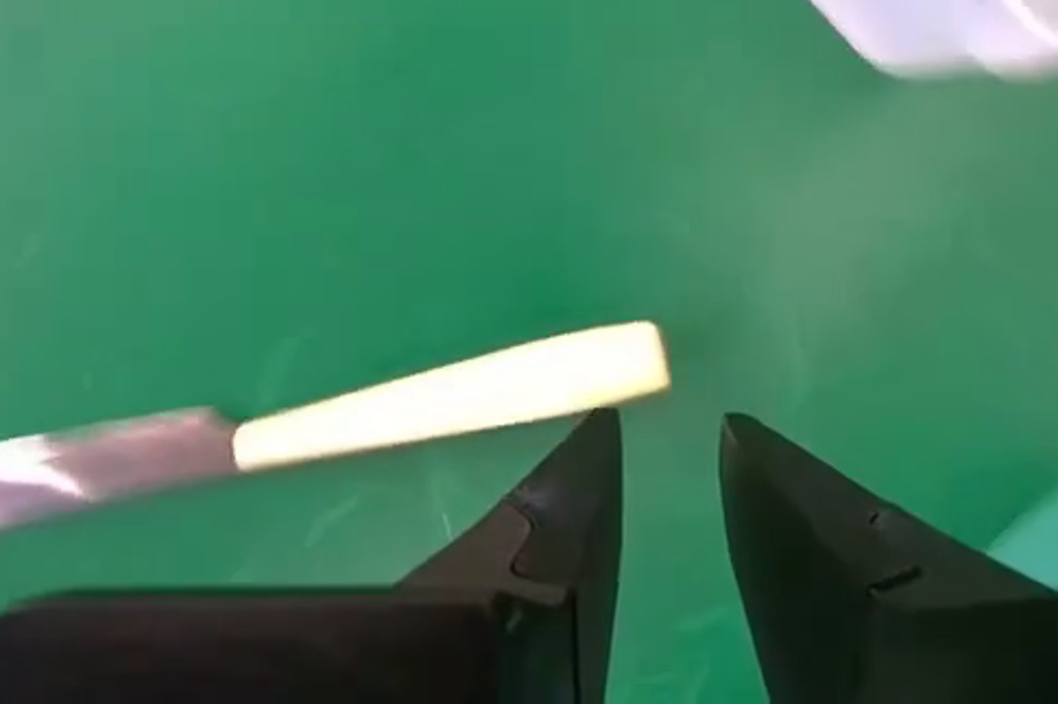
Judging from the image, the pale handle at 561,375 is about 4.5 in long.
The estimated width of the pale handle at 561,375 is 0.7 in.
